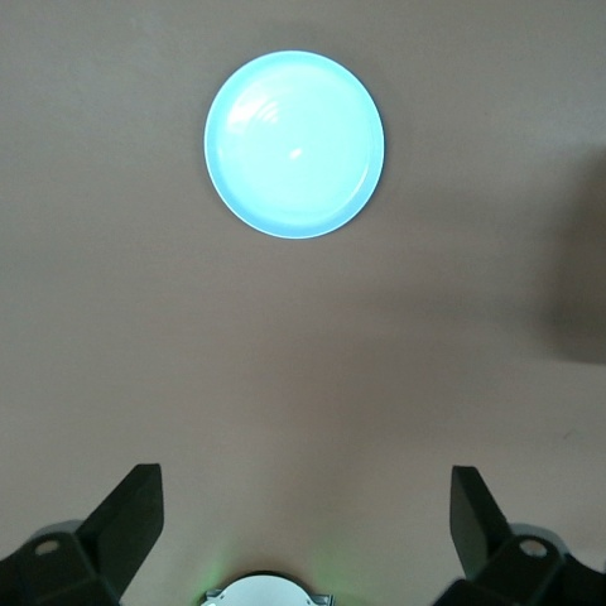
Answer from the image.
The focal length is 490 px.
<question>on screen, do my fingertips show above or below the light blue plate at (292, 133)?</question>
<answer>below</answer>
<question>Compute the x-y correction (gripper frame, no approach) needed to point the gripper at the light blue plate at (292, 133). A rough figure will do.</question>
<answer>left 4 cm, then up 21 cm</answer>
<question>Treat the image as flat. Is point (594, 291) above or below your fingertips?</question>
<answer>above</answer>
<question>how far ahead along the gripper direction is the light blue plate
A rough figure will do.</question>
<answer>37 cm</answer>
